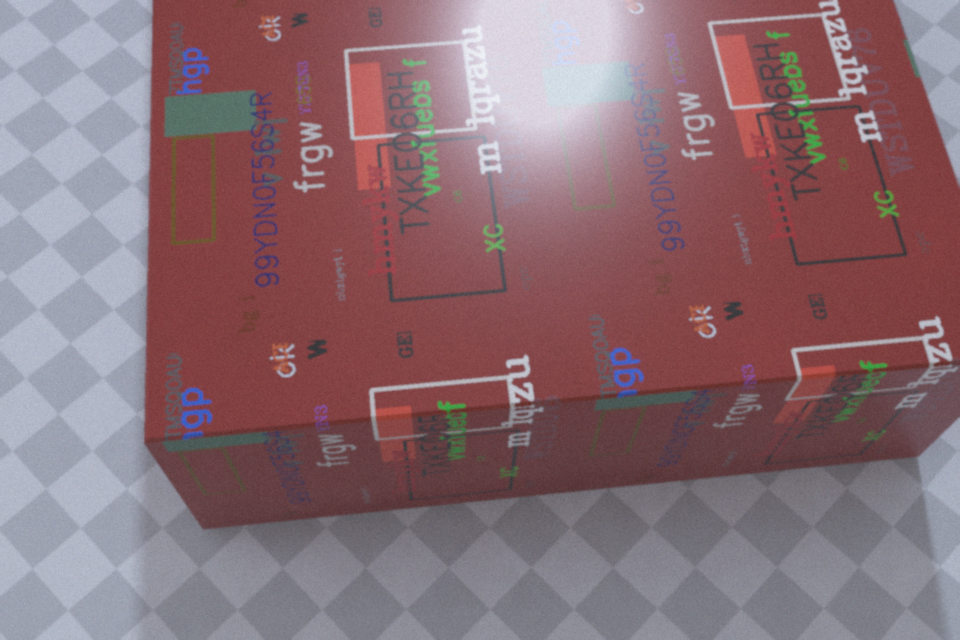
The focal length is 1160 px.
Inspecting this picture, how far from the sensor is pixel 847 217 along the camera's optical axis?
10.95 inches

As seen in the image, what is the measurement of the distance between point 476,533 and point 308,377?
78 millimetres

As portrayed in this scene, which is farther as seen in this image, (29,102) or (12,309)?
(29,102)

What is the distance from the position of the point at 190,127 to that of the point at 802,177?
5.94 inches

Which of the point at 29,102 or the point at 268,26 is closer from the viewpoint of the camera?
the point at 268,26

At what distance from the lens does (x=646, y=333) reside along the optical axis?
26.3 centimetres

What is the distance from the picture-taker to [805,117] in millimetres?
291

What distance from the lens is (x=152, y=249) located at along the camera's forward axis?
271 mm

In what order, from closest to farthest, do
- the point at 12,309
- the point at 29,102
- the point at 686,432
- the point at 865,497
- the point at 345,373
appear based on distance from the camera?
the point at 345,373 → the point at 686,432 → the point at 865,497 → the point at 12,309 → the point at 29,102

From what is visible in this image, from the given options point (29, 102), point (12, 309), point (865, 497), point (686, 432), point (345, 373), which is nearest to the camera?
point (345, 373)

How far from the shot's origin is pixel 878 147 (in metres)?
0.288

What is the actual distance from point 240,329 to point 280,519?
6.8 cm

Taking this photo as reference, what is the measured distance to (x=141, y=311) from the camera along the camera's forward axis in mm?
338

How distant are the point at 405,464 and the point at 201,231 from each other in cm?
7.4

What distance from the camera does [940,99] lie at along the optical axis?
1.238 feet

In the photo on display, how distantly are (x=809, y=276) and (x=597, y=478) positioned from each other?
78mm

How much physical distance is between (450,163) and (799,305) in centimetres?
9.0

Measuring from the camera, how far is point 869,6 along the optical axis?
308 mm

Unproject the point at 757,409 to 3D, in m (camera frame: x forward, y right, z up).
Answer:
(0.273, 0.065, -0.021)

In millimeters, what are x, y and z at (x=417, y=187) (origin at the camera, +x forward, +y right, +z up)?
(280, -15, 32)

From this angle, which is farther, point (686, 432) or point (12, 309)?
point (12, 309)

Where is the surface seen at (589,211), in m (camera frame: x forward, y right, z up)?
(0.278, 0.026, 0.026)

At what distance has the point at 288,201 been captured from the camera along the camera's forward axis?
27.7 cm
